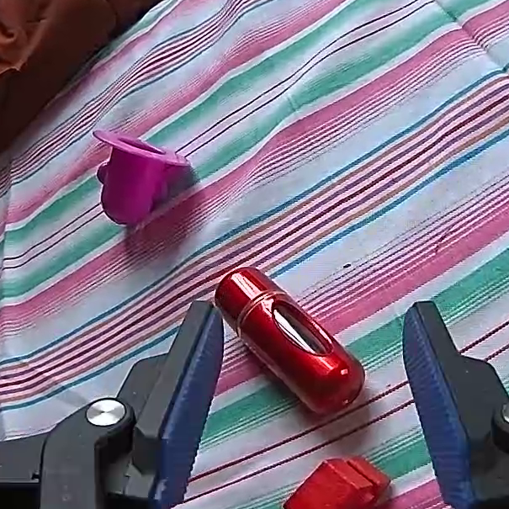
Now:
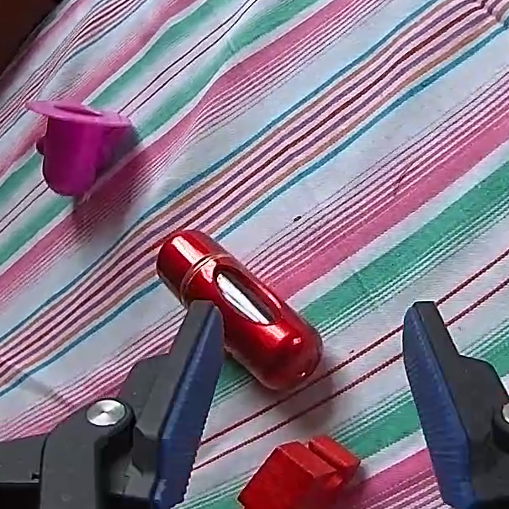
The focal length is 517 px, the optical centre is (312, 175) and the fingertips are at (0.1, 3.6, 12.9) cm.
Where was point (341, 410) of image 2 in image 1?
[376, 435]
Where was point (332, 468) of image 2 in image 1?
[368, 483]
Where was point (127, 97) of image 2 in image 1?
[186, 137]
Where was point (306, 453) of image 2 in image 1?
[346, 468]
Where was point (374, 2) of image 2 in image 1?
[426, 77]
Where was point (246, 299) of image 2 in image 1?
[297, 333]
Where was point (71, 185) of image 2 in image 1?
[129, 214]
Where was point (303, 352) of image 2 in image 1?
[348, 382]
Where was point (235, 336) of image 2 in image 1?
[283, 362]
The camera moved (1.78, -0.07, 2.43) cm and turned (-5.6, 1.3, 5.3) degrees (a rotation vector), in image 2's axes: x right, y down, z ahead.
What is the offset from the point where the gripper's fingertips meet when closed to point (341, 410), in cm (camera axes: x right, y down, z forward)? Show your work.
Same point in image 1: (376, 435)
Lens distortion: too large to triangulate
Depth ≈ 15.6 cm
Right of the camera ≈ 0.9 cm
Down from the camera ≈ 7.6 cm
Offset = (right, down, depth) - fingertips = (0.9, 7.6, 15.6) - (0.1, 3.6, 12.9) = (0.8, 4.0, 2.7) cm
Is that point where the fingertips would close? no
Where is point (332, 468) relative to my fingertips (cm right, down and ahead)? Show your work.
Same point in image 1: (368, 483)
Lens distortion: too large to triangulate
Depth ≈ 12.7 cm
Right of the camera ≈ 0.6 cm
Down from the camera ≈ 8.1 cm
Offset = (right, down, depth) - fingertips = (0.6, 8.1, 12.7) - (0.1, 3.6, 12.9) = (0.5, 4.5, -0.2) cm
Is that point where the fingertips would close? no
